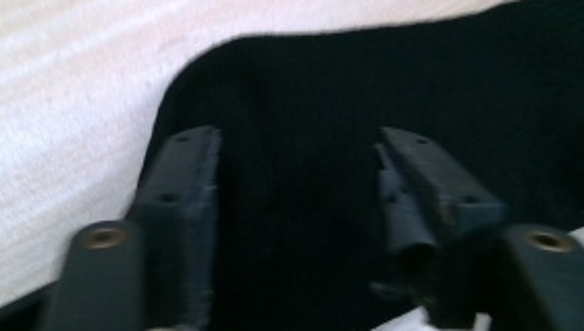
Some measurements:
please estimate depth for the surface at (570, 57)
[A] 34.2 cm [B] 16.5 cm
[B] 16.5 cm
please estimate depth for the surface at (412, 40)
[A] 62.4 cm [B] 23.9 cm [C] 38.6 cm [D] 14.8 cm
[D] 14.8 cm
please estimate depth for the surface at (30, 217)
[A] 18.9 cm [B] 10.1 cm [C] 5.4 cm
[B] 10.1 cm
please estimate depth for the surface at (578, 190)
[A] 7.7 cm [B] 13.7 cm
[B] 13.7 cm
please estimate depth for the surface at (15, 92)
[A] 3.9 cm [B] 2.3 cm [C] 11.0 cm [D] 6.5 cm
[C] 11.0 cm
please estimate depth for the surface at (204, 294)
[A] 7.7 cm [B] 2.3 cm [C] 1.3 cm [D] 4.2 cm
[A] 7.7 cm
